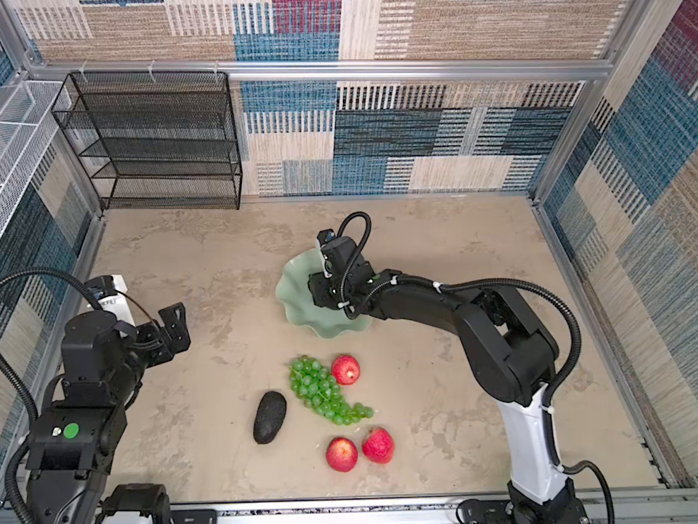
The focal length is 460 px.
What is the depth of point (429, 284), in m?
0.67
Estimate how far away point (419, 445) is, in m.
0.84
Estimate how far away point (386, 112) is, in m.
1.08
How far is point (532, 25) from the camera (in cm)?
91.8
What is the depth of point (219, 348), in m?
0.96
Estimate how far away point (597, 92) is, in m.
1.00
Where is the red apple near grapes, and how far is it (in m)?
(346, 369), 0.880 m
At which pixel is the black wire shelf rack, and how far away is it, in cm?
(144, 140), 112.2 cm
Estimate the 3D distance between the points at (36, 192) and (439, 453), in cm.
97.1
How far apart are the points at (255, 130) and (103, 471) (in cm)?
82.0
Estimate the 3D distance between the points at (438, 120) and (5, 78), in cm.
93.3
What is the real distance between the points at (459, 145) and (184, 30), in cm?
69.9
